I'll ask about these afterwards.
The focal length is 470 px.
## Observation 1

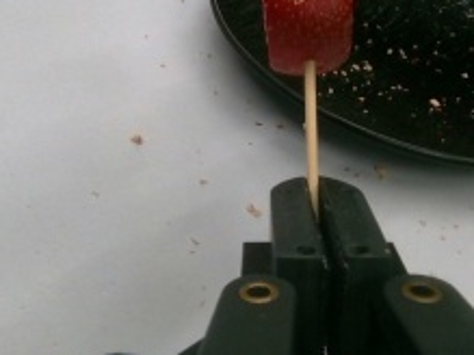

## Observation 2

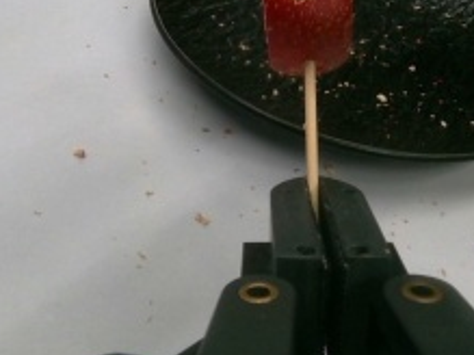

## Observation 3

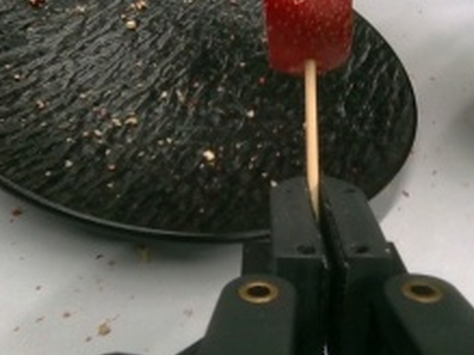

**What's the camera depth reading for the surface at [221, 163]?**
about 0.18 m

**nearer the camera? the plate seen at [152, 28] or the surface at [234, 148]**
the surface at [234, 148]

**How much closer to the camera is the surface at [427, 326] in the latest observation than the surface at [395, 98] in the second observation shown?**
0.15 m

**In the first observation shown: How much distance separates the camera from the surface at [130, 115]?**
about 0.19 m

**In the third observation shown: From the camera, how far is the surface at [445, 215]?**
about 0.20 m

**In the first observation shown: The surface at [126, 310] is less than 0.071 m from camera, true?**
nope

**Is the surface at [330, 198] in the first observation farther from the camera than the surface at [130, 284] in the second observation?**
nope

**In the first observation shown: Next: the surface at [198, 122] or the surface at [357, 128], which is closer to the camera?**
the surface at [357, 128]

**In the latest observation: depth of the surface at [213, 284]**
about 0.16 m

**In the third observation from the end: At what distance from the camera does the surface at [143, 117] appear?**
about 0.19 m

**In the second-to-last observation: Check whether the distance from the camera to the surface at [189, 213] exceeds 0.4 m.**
nope

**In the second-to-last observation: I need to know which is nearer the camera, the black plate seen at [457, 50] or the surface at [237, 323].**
the surface at [237, 323]

